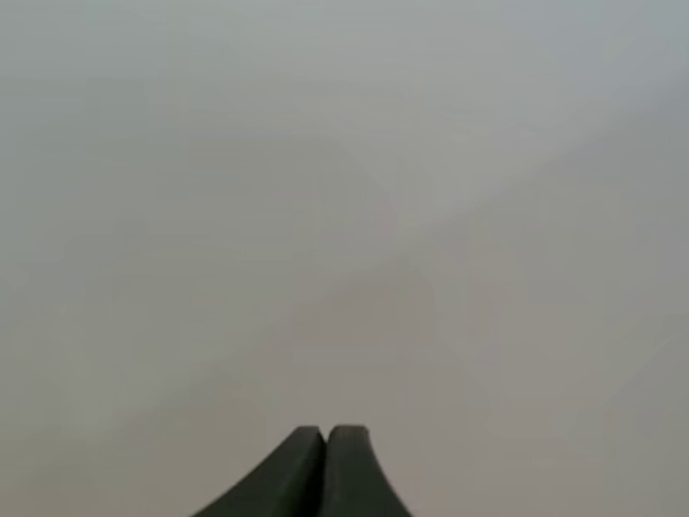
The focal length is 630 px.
How do pixel (553, 105) and pixel (235, 199) compare, which is closer to the camera?
Pixel (553, 105)

what is distance of pixel (125, 343) to the camera
I need it in centimeters. Roughly is fine. Say it as you would aloud.
Thirty-eight centimetres

Am I right that pixel (70, 319) is closer to the camera than pixel (447, 162), or not?
No

Out of pixel (563, 424) and pixel (215, 44), which is closer in?
Pixel (215, 44)

How far do you reckon pixel (125, 343) is from pixel (215, 44) in centimeters? Roughly is fine. Say it as you would aloud.
Eighteen centimetres

Measure pixel (553, 105) to pixel (563, 424), straight line. I need it in centimeters. Roughly is fine. Say it as you would aloud.
Nineteen centimetres

